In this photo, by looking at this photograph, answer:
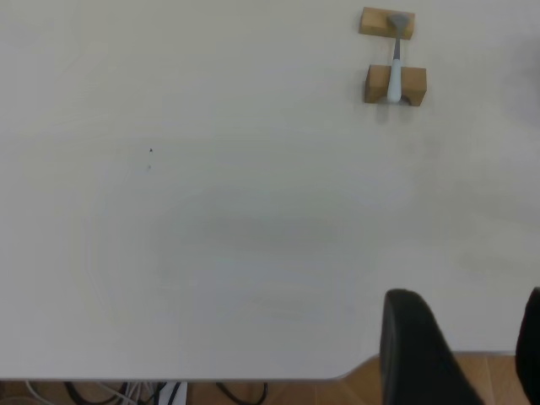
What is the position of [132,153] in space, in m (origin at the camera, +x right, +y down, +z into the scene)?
(-0.150, -0.058, 0.544)

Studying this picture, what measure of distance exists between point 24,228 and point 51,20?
269mm

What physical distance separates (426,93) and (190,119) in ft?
0.848

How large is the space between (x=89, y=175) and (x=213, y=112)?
14.6 cm

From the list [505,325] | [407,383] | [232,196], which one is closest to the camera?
[407,383]

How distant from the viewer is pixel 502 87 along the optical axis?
568mm

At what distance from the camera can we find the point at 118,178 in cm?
53.2

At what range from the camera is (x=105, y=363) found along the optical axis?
1.499 ft

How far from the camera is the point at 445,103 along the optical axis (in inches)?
22.10

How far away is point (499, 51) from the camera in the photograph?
1.932 ft

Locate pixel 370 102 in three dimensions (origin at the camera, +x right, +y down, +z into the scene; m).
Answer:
(0.103, -0.115, 0.562)

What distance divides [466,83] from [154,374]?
17.23 inches

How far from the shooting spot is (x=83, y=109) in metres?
0.568

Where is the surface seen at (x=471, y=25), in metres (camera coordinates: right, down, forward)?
(0.226, -0.213, 0.605)

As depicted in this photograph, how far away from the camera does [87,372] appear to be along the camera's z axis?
454 millimetres

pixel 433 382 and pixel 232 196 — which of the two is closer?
pixel 433 382

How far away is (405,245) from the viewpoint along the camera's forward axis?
0.496 m

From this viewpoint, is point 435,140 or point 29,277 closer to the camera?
point 29,277

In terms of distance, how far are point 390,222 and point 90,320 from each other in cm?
29.5

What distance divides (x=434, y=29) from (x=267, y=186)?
0.919 ft

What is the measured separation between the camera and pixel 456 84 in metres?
0.571

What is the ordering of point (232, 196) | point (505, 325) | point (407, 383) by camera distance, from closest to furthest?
point (407, 383) < point (505, 325) < point (232, 196)
